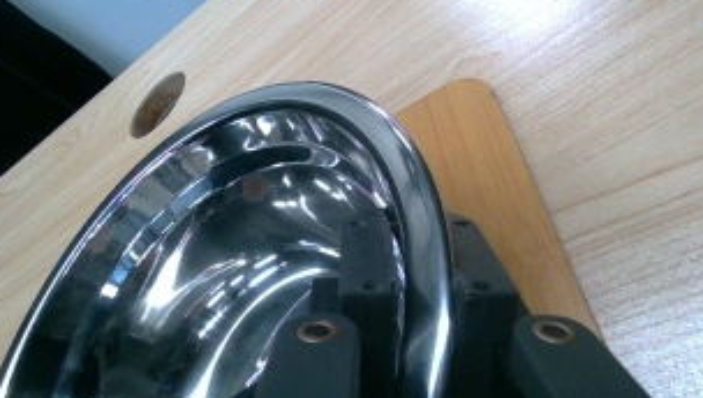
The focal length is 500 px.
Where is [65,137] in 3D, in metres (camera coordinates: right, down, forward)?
(-0.223, -0.048, 0.400)

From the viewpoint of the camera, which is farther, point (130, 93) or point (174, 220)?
point (130, 93)

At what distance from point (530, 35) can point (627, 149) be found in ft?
0.183

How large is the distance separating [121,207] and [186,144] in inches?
1.37

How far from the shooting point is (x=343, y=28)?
22.9 cm

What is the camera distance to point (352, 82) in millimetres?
204

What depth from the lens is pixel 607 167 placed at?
0.122 m

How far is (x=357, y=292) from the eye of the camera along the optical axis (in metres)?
0.077

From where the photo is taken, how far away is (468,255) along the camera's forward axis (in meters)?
0.088

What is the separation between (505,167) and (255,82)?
15.6cm

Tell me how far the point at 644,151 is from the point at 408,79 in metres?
0.087

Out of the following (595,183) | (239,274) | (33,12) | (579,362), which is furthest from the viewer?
(33,12)

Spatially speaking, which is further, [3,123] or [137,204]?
[3,123]

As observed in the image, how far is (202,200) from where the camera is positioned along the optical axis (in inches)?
7.13

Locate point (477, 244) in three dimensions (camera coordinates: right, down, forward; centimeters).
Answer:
(2.4, 0.9, 9.5)

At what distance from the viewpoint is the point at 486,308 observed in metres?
0.076

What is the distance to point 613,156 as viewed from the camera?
122mm

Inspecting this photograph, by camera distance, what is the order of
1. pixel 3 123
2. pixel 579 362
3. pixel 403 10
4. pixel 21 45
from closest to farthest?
pixel 579 362
pixel 403 10
pixel 3 123
pixel 21 45

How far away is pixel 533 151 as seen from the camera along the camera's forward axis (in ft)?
0.447

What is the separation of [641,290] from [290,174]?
108mm

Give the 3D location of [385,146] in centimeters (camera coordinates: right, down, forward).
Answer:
(0.7, -1.0, 9.7)

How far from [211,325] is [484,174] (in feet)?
0.344
